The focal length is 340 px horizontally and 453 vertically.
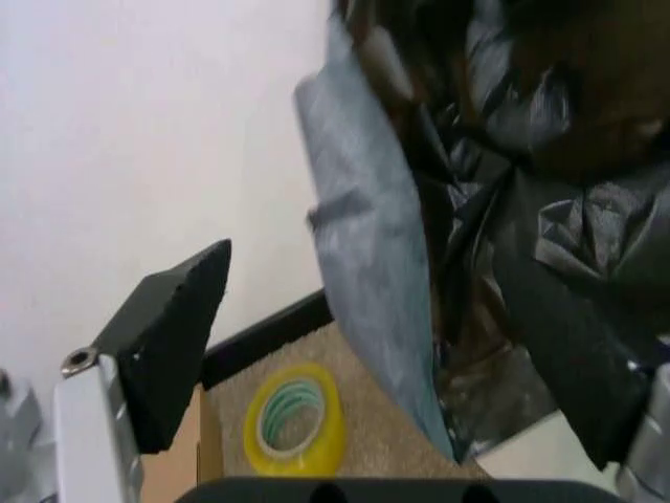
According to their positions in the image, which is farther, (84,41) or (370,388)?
(370,388)

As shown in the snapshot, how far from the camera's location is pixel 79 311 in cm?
43.6

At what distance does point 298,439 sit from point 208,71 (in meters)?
0.346

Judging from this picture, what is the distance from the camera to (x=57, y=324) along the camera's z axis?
1.423ft

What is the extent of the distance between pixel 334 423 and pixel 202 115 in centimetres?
30.9

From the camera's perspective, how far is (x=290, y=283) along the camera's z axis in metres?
0.509

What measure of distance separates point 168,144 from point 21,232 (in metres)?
0.182

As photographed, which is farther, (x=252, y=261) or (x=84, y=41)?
(x=252, y=261)

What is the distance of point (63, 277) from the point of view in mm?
415

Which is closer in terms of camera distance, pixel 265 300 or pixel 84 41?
pixel 84 41

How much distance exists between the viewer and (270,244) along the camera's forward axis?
0.478m

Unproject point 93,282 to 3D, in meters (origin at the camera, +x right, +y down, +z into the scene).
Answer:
(-0.306, 0.028, 0.428)

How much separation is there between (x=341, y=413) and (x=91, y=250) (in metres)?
0.340

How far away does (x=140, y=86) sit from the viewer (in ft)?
1.213

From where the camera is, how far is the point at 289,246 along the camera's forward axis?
0.488 m

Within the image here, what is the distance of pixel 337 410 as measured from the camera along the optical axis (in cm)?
39.6

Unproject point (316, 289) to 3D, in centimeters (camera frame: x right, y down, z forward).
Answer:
(-2.7, 4.2, 52.6)

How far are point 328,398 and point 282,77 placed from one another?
0.293 metres

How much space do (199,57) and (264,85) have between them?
7.4 centimetres

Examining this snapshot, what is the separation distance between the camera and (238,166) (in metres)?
0.428

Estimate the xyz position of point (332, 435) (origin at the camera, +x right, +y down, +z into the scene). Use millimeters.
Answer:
(-2, 154, 384)
